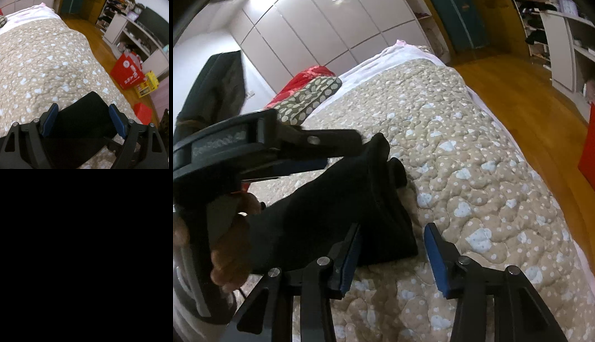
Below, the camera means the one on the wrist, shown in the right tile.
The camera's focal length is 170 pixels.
Question: Work out how far the spot at (327,51) is from the camera's viewpoint.
Answer: about 65.0 in

Question: closer to camera: the green spotted pillow at (308,95) or the pants at (339,210)?
Answer: the pants

Question: Which is the more distant of the spot at (346,69) and the spot at (514,261)?
Answer: the spot at (346,69)

Question: The green spotted pillow at (308,95) is how far from the spot at (346,69)?
Answer: about 54.0 in

Question: Estimate the real-world distance between the pants at (339,210) and the spot at (514,92).
Answer: about 58.6 in

Question: Please tell me whether the spot at (514,92) or the spot at (490,251) is farther from the camera.
Answer: the spot at (514,92)

Question: Estimate the distance between the camera and the spot at (341,48).
Answer: about 64.1 in

